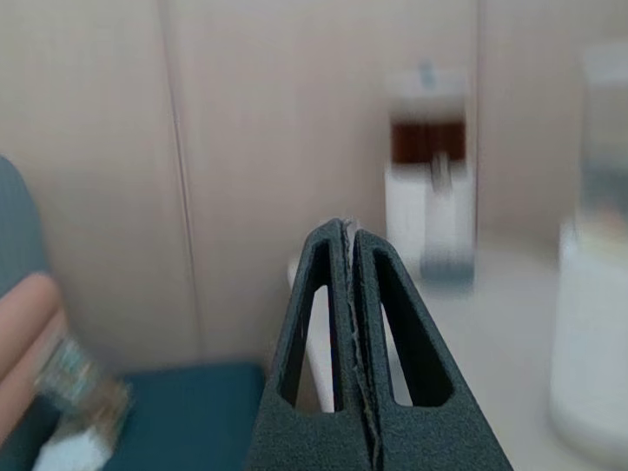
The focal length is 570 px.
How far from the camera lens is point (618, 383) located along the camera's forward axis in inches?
24.65

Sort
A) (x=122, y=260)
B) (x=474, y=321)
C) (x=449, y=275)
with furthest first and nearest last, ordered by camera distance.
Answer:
(x=122, y=260), (x=449, y=275), (x=474, y=321)

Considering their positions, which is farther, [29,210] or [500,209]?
[500,209]

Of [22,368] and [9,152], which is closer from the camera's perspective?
[22,368]

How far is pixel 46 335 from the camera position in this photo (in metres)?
1.27

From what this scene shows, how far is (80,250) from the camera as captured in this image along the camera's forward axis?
152.0 centimetres

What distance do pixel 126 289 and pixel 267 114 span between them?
24.57 inches

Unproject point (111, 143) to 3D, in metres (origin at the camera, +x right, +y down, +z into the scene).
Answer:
(-0.533, -0.240, 1.482)

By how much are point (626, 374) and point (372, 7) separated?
1.19 m

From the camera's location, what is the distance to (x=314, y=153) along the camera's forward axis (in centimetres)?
158.8

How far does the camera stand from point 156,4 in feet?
4.69

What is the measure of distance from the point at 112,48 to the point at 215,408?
939 mm

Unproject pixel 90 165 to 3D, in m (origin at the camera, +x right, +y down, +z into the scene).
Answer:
(-0.590, -0.184, 1.482)

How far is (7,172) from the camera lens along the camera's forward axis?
1317 mm

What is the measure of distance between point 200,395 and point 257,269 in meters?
0.39

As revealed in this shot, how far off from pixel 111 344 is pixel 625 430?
1339mm

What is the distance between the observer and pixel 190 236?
1571 mm

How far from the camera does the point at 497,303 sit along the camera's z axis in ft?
3.89

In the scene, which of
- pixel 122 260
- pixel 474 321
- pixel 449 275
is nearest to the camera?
pixel 474 321

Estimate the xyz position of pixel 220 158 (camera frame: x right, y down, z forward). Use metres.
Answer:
(-0.257, -0.207, 1.543)

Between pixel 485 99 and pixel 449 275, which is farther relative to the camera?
pixel 485 99

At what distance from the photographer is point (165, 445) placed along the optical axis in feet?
3.99

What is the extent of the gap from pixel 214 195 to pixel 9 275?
1.833ft
